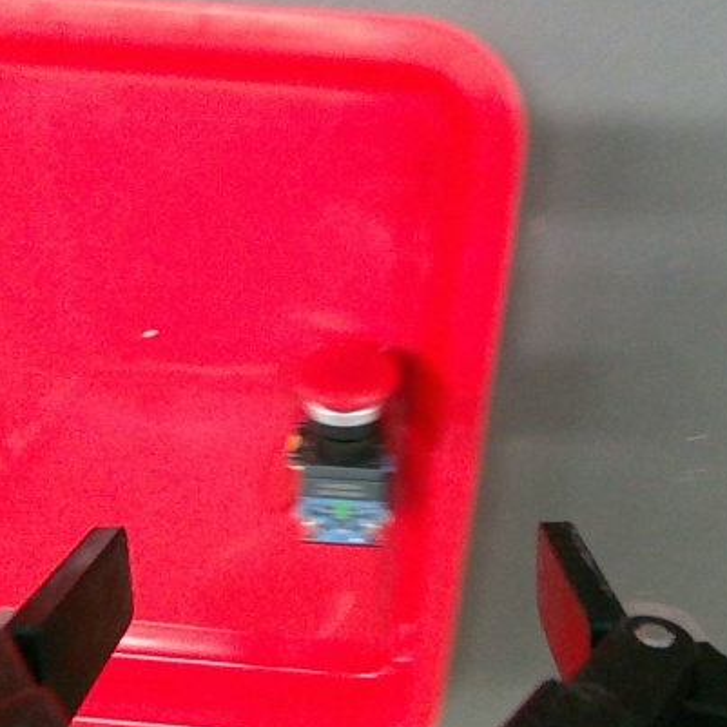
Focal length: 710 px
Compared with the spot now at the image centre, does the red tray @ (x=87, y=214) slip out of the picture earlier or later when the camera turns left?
later
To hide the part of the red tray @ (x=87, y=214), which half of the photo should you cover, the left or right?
left
